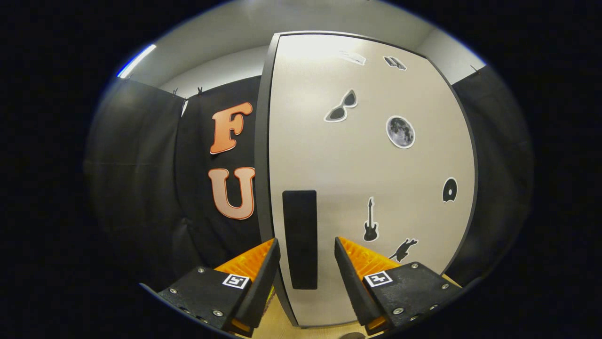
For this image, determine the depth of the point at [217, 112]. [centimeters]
76.4

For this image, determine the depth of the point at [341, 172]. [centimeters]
16.3

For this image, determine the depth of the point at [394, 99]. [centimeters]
15.8

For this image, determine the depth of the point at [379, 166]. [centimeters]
16.2

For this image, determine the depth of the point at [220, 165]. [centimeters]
75.9

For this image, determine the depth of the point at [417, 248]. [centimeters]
15.5

